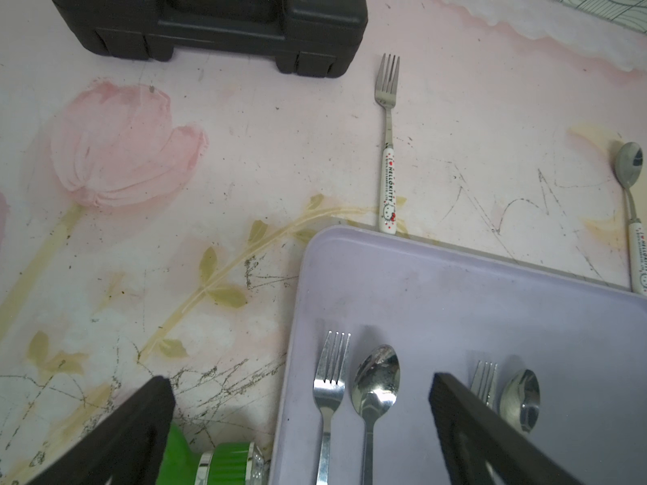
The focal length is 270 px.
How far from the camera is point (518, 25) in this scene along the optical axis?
1.238 ft

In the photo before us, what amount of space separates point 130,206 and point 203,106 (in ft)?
0.337

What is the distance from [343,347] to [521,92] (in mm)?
359

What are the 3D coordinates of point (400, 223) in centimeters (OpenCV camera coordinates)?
(7.1, -1.7, 26.1)

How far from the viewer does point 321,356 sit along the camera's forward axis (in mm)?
206

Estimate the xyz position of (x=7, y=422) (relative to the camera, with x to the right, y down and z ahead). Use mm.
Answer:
(-194, 104, 153)

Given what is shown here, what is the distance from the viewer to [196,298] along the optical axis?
7.79 inches

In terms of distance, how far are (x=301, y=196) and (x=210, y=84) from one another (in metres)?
0.128

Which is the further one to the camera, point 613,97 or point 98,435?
point 613,97

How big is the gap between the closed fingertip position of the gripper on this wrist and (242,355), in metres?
0.119

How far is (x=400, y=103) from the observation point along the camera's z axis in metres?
0.293

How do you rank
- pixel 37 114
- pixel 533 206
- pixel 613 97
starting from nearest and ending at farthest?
1. pixel 37 114
2. pixel 533 206
3. pixel 613 97

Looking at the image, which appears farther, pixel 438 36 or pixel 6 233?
pixel 438 36

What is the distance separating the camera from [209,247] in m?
0.208

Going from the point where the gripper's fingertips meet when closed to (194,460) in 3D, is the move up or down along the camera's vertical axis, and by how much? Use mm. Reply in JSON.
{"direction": "down", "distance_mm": 75}

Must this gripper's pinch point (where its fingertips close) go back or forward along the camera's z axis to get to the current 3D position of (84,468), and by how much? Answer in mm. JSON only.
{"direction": "back", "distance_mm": 39}

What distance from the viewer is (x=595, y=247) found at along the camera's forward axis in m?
0.318

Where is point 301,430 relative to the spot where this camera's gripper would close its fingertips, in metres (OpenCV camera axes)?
(-0.009, 0.076, 0.099)

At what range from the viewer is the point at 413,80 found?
0.306 metres

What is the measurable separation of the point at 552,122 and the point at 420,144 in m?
0.192

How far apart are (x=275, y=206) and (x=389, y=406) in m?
0.169

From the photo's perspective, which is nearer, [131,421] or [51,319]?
[131,421]

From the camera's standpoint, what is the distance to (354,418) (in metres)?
0.207

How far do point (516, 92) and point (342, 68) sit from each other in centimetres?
23.1

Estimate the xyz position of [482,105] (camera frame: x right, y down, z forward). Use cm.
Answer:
(18.0, -14.7, 32.4)

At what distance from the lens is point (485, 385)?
24.0 centimetres

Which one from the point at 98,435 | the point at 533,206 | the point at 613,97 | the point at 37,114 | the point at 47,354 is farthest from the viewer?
the point at 613,97
